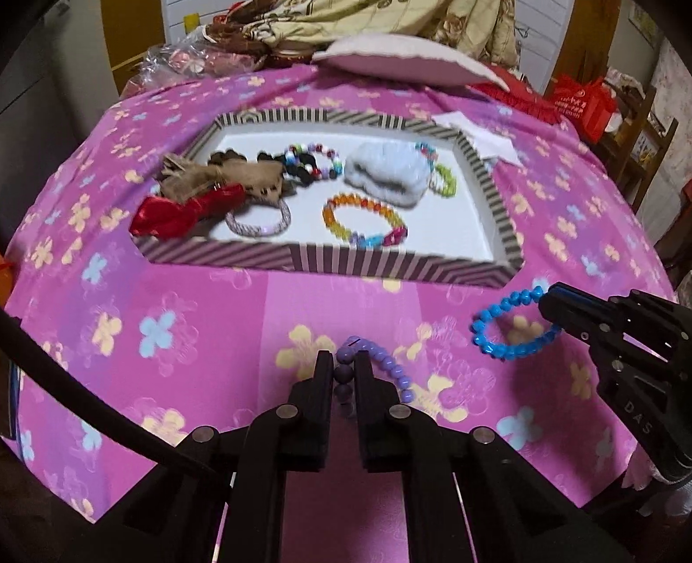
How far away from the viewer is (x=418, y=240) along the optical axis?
0.766ft

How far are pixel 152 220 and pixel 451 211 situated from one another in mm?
277

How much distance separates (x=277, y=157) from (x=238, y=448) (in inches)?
10.78

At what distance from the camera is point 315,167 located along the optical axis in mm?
267

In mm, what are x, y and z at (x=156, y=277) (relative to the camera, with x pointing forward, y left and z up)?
(197, 167, 4)

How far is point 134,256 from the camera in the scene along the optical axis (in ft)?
0.679

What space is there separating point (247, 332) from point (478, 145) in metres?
0.376

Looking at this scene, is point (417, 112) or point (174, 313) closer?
point (174, 313)

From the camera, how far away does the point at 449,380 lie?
0.172 meters

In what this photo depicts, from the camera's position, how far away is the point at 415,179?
0.225 meters

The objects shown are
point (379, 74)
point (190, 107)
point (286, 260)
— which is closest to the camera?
point (286, 260)

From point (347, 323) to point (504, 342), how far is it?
129mm

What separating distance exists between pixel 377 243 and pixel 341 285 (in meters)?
0.045

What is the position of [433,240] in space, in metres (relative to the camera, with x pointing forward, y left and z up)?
(0.235, -0.079, 0.037)

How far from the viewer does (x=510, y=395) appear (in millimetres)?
166

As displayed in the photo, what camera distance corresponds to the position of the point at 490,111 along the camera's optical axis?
0.434m

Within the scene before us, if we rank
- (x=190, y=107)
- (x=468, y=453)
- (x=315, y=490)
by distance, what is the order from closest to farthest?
1. (x=468, y=453)
2. (x=315, y=490)
3. (x=190, y=107)

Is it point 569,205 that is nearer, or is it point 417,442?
point 417,442

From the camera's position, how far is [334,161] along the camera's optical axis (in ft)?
0.914

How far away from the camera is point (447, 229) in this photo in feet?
0.803

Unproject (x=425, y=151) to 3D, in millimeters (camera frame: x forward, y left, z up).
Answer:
(303, -99, 164)

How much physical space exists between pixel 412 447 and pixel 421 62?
0.594 meters

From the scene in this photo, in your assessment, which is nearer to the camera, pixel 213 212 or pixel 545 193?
pixel 213 212
